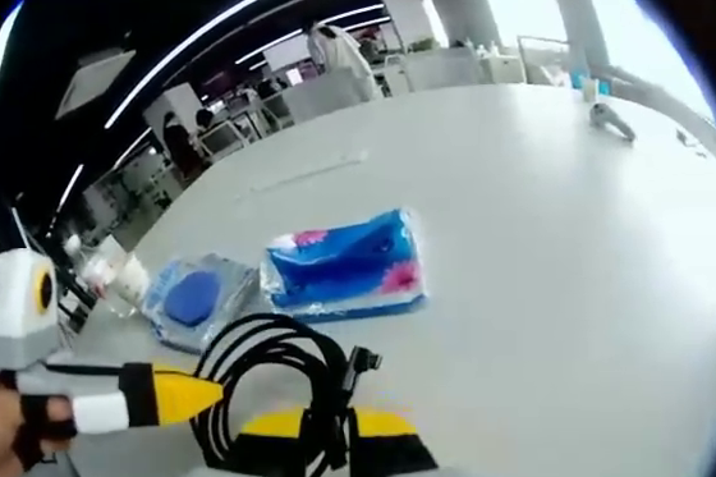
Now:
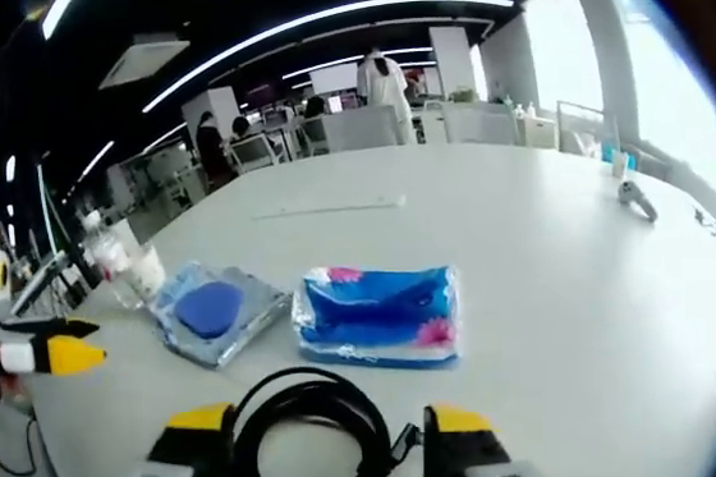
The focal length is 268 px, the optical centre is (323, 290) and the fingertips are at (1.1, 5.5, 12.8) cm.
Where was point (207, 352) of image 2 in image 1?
[193, 339]
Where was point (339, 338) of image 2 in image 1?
[308, 298]
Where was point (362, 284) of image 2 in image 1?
[325, 242]
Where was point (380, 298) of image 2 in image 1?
[338, 252]
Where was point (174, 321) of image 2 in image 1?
[164, 317]
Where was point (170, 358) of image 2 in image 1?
[166, 353]
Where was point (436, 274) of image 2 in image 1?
[390, 217]
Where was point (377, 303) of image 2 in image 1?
[336, 257]
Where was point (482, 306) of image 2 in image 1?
[448, 242]
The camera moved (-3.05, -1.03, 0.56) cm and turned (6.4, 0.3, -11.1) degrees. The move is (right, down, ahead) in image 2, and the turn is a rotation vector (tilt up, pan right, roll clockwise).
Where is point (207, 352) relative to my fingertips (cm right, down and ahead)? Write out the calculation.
In image 1: (193, 339)
Lens distortion: too large to triangulate
Estimated depth ≈ 23.7 cm
Right of the camera ≈ -11.2 cm
Down from the camera ≈ 6.0 cm
Offset = (right, down, depth) − fingertips = (-11.2, 6.0, 23.7) − (1.1, 5.5, 12.8) = (-12.3, 0.5, 10.9) cm
Between the fingers? no
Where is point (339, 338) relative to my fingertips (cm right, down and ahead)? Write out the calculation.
In image 1: (308, 298)
Lens distortion: small
With the camera's turn undone = (308, 298) rotated by (-6.4, -0.3, 11.1) degrees = (302, 325)
Disparity in x = 302 − 339 = -37 px
Pixels from centre = 302 − 323 = -21 px
Depth = (focal length × move right − pixels from centre × move ahead) ÷ disparity = (268 × (-3.05) − (-21) × 0.56) ÷ (-37) = (-817.4 − (-11.76)) ÷ (-37) = -805.64 ÷ (-37) = 21.8 cm
Right of the camera = (x − centre x) × depth ÷ focal length = (339 − 323) × 21.8 ÷ 268 = 1.3 cm
Down from the camera = (y − centre y) × depth ÷ focal length = (338 − 290) × 21.8 ÷ 268 = 3.9 cm
Offset = (right, down, depth) − fingertips = (1.3, 3.9, 21.8) − (1.1, 5.5, 12.8) = (0.2, -1.6, 9.0) cm
Between the fingers? no
